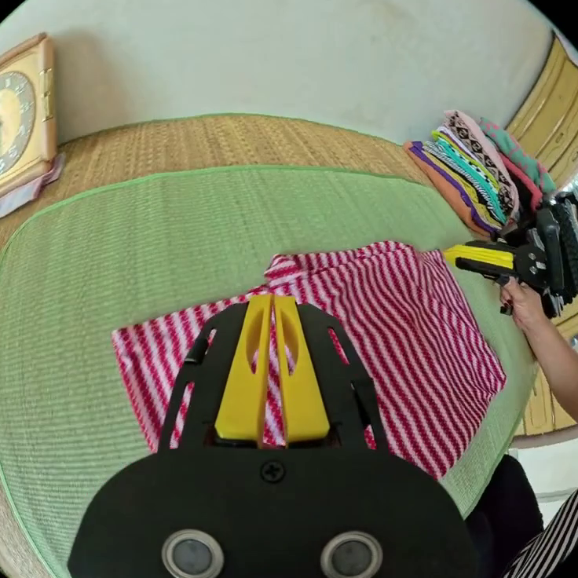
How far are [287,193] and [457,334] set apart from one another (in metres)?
0.452

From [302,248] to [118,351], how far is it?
12.38 inches

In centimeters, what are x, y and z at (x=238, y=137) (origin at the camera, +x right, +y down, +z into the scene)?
(-12.5, -39.8, 49.7)

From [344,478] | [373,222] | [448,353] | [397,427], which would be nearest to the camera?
[344,478]

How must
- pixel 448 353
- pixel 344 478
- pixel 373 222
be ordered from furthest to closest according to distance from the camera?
pixel 373 222 → pixel 448 353 → pixel 344 478

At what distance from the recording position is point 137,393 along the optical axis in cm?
20.3

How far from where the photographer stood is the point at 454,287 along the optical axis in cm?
46.4

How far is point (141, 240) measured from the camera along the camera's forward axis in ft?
0.983

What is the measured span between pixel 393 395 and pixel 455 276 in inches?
15.77

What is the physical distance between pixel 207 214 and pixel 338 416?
372 millimetres

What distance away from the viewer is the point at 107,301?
245 millimetres

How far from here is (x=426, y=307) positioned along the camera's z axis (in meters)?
0.375

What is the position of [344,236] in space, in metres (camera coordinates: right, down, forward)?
(0.108, -0.102, 0.420)

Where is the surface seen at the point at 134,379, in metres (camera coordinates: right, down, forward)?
(-0.183, 0.106, 0.209)

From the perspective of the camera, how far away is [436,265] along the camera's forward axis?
0.468 m

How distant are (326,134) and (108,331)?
2.630 ft

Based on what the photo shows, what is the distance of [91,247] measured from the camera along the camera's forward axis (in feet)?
0.882

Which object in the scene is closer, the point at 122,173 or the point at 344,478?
the point at 344,478

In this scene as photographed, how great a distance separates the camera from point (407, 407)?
0.906 feet

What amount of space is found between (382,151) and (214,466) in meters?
0.990

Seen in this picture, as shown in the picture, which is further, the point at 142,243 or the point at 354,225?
the point at 354,225

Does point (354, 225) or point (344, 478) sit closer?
point (344, 478)

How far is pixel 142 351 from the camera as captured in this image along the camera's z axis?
225 millimetres
